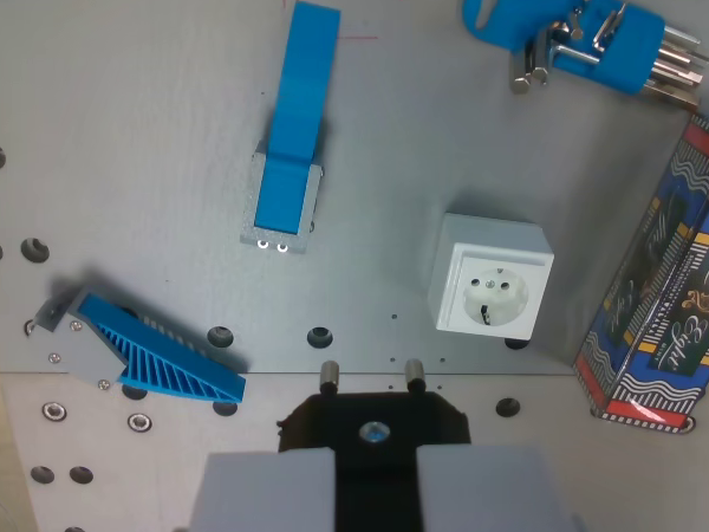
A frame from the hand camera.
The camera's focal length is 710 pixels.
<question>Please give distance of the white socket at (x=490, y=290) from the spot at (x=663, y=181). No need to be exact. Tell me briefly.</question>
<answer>About 13 cm, straight-line.</answer>
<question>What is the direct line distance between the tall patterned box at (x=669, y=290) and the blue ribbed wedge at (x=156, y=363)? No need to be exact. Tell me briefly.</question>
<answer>~32 cm</answer>
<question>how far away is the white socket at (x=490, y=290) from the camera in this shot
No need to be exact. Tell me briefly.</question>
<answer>It's about 45 cm away.</answer>
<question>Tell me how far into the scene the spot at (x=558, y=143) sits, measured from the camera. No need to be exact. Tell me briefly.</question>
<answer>Depth: 44 cm.</answer>
